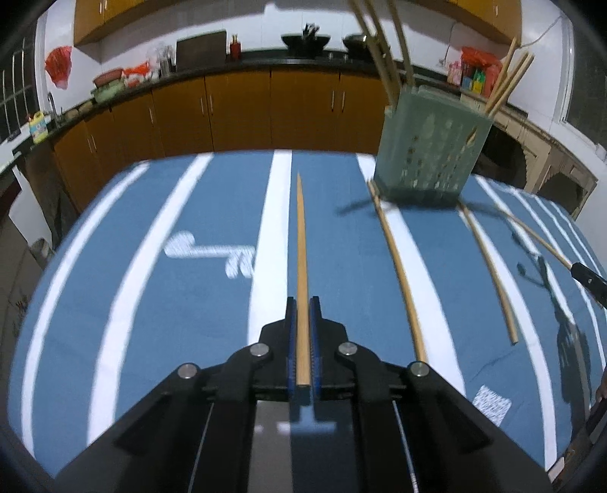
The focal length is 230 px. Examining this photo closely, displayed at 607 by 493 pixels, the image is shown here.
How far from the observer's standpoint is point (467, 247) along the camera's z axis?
22.9 cm

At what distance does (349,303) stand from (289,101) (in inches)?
51.50

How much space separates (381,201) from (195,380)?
27.3 cm

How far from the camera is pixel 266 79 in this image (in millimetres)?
1034

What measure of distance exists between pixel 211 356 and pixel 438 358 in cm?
17.0

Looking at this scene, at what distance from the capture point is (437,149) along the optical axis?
8.59 inches

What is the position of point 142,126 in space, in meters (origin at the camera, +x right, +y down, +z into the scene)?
(-1.080, -0.813, 1.137)

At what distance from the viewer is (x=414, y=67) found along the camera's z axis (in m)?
1.309

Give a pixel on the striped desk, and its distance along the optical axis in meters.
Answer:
(152, 266), 0.193 meters

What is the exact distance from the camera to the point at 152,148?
4.184ft

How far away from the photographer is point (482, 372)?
12.8cm

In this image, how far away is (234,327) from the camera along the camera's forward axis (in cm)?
16.1

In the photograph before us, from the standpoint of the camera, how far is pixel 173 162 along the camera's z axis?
0.341m

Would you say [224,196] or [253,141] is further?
[253,141]

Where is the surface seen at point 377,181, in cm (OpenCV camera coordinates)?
(9.8, -8.7, 28.7)

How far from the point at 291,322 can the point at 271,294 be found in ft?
0.275

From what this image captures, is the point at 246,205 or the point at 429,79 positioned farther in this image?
the point at 429,79

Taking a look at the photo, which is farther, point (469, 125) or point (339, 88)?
point (339, 88)
